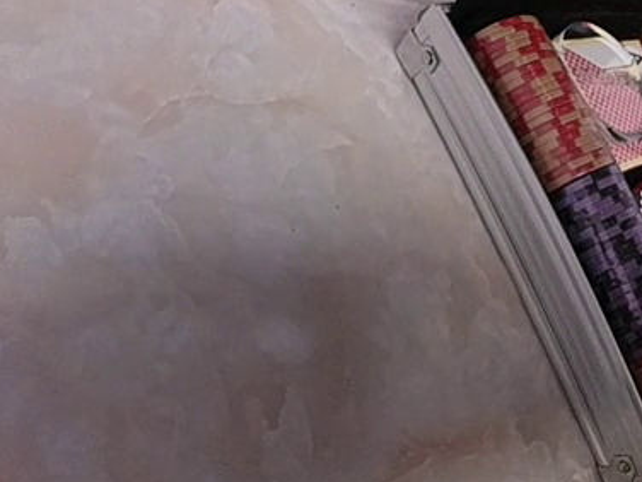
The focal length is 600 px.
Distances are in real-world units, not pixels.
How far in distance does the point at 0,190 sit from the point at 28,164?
0.038 ft

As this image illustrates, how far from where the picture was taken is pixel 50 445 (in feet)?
0.479

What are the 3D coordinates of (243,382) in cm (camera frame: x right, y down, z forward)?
(-2.3, 4.1, 17.3)

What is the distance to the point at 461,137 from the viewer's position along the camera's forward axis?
225 mm

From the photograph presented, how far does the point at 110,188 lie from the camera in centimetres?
17.7

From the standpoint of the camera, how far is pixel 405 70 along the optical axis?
0.789 feet

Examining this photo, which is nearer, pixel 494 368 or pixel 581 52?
pixel 494 368

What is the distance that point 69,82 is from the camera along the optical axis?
0.183 metres

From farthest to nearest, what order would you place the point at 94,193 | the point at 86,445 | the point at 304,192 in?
the point at 304,192 > the point at 94,193 > the point at 86,445

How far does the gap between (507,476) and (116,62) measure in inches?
7.75

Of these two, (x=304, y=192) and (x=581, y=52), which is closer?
(x=304, y=192)

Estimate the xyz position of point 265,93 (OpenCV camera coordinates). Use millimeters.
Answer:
(-20, -52, 210)

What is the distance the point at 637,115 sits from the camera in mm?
246

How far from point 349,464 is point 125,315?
0.262 ft

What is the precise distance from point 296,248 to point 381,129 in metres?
0.062

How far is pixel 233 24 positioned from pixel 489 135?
10.3cm

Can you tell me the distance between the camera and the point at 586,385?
204mm

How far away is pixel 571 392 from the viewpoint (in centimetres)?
21.2

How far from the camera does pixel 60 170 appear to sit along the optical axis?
0.566 ft

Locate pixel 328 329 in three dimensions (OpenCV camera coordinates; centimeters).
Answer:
(0.2, 2.8, 18.9)

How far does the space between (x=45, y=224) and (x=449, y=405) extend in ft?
0.465

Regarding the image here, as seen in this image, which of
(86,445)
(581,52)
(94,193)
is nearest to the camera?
(86,445)
